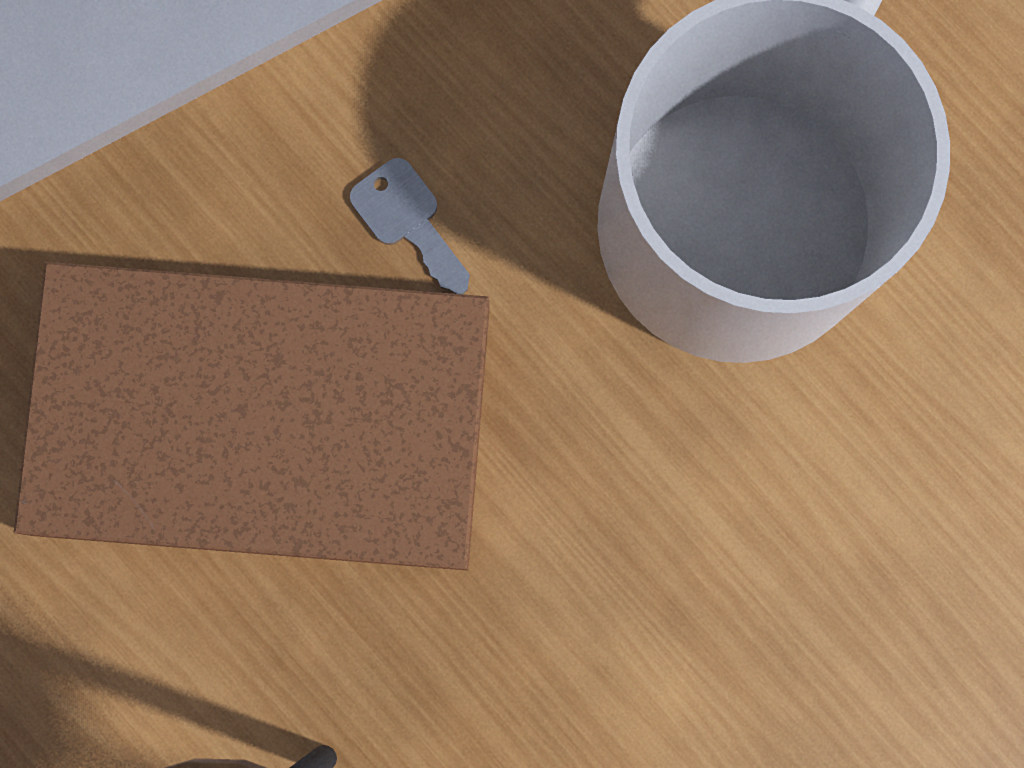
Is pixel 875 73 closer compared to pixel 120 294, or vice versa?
pixel 875 73

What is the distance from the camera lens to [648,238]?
0.393 meters

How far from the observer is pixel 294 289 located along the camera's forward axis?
45.0cm

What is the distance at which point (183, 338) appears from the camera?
44.9cm

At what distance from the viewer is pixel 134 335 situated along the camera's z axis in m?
0.449

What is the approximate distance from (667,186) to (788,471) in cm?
8.4

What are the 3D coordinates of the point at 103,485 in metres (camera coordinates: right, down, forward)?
(-0.105, 0.026, 0.444)

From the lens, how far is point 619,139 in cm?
39.5

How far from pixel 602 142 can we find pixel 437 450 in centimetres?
10.0

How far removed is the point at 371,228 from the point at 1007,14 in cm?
18.8

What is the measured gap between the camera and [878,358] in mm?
470

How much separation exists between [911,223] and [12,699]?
0.860ft

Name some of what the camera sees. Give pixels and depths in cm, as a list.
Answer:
- box (254, 416): 44.6 cm

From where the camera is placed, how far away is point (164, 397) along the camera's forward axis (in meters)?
0.447

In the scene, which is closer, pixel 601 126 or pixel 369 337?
pixel 369 337

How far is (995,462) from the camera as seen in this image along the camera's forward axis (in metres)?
0.466

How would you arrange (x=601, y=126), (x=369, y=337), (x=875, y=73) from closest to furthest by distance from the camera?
1. (x=875, y=73)
2. (x=369, y=337)
3. (x=601, y=126)

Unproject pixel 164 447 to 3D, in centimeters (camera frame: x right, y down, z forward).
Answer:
(-9.0, 1.6, 44.5)
